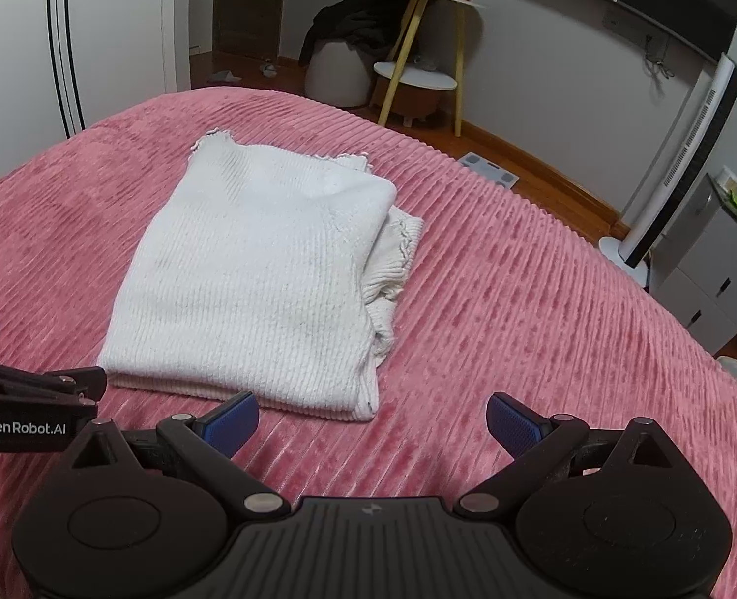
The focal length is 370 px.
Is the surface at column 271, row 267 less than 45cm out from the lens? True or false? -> True.
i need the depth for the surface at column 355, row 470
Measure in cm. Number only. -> 20.5
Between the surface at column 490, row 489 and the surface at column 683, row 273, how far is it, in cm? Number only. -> 137.7
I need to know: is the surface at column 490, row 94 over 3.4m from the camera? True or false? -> False.
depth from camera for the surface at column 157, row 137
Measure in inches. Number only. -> 16.2
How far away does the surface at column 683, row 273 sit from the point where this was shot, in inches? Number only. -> 36.2
